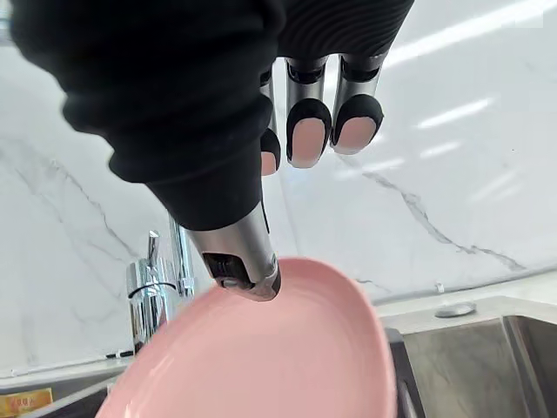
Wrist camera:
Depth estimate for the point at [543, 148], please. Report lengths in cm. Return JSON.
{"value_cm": 33.4}

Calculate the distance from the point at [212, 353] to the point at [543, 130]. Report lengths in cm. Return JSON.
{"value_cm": 48.7}

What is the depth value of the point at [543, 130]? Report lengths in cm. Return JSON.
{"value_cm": 34.2}

